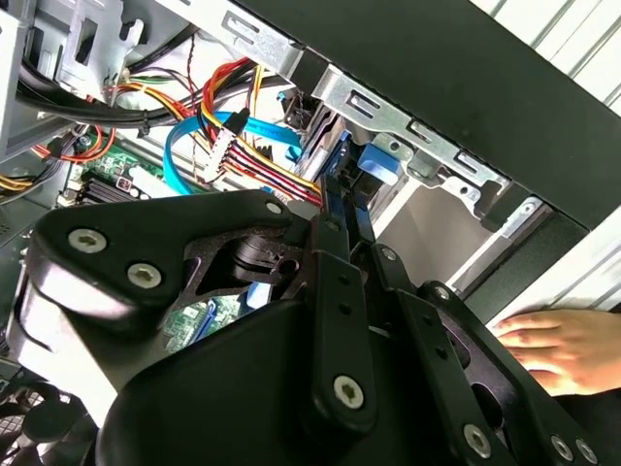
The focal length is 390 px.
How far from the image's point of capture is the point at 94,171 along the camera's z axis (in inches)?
12.23

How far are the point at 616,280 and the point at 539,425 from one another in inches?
15.29

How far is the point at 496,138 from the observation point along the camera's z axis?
0.437 ft

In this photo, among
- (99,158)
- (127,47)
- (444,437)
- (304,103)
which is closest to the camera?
(444,437)

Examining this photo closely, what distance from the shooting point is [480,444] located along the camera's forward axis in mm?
67

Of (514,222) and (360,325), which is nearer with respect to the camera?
(360,325)

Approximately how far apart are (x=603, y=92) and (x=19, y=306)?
375 mm

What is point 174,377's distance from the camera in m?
0.062

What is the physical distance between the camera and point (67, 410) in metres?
0.336

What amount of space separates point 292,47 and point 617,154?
120mm

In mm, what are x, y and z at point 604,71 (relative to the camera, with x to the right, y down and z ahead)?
(220, -119, 283)

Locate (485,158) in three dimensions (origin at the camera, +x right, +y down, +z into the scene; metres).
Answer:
(0.063, -0.026, 0.137)

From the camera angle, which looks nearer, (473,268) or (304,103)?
(473,268)

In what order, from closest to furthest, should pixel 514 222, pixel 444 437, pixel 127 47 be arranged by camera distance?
pixel 444 437 → pixel 514 222 → pixel 127 47

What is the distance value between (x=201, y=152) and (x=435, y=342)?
0.264 meters

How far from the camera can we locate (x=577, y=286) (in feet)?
1.251

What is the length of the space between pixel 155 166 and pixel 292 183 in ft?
0.630

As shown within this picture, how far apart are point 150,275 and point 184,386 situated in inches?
0.85

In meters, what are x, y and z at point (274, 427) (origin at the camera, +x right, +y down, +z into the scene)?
(-0.006, 0.032, 0.062)

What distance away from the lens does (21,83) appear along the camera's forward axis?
0.606 feet

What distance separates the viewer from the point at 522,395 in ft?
0.297

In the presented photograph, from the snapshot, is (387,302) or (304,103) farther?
(304,103)

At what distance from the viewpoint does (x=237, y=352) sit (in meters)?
0.072
